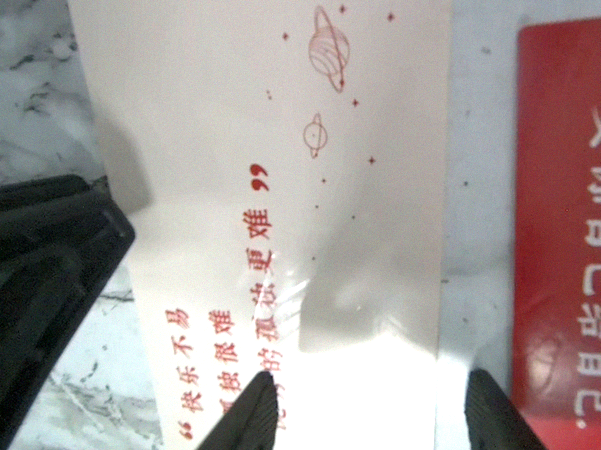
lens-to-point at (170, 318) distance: 13 centimetres.
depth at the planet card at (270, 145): 10 centimetres.
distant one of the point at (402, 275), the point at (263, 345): The point at (263, 345).
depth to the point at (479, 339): 9 centimetres.
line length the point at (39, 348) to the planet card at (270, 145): 7 centimetres.
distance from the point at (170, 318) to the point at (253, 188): 5 centimetres.
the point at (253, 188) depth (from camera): 10 centimetres.
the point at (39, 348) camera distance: 10 centimetres.
